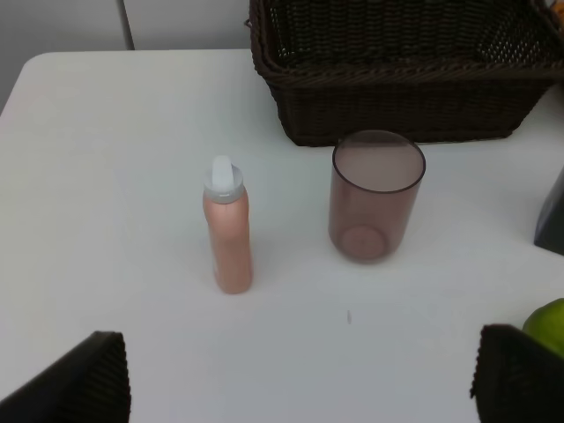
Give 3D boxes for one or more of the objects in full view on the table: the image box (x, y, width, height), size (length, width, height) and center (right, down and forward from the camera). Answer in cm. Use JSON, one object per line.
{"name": "pink bottle", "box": [204, 156, 49, 138], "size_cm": [4.2, 3.1, 11.5], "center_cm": [-4.0, 1.7, 40.8]}
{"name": "brown translucent cup", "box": [329, 130, 97, 132], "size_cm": [6.7, 6.5, 10.0], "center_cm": [7.3, -0.6, 43.8]}

